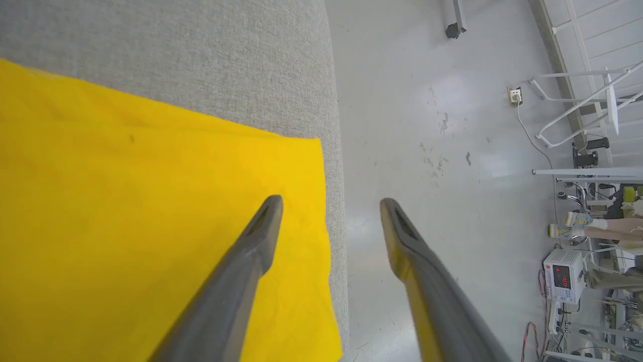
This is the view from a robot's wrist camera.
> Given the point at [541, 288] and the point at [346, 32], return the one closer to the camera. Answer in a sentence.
Comparing the point at [541, 288] and the point at [346, 32], the smaller distance from the camera belongs to the point at [346, 32].
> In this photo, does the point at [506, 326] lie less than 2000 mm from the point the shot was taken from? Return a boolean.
True
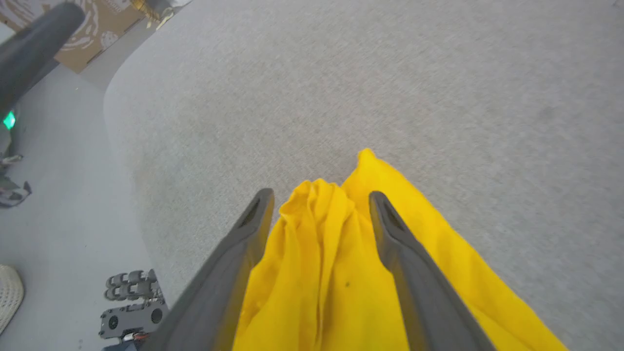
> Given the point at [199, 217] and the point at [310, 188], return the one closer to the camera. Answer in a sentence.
Comparing the point at [199, 217] and the point at [310, 188], the smaller distance from the camera belongs to the point at [310, 188].
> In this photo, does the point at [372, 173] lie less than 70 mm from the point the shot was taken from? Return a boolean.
False
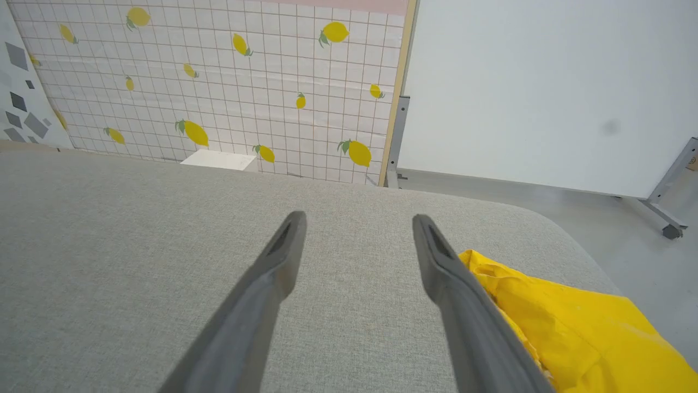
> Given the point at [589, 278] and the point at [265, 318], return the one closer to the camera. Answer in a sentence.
Comparing the point at [589, 278] and the point at [265, 318], the smaller distance from the camera belongs to the point at [265, 318].
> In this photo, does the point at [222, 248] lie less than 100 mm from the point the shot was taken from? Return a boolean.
False
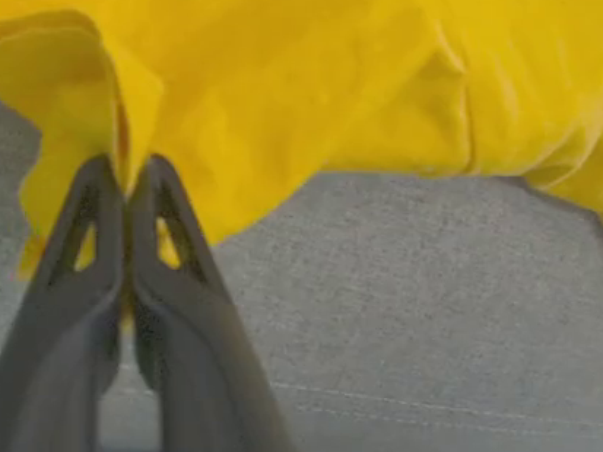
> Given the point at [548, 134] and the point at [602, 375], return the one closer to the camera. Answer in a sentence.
Comparing the point at [548, 134] and the point at [602, 375], the smaller distance from the camera belongs to the point at [548, 134].
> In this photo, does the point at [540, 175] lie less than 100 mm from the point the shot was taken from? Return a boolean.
False
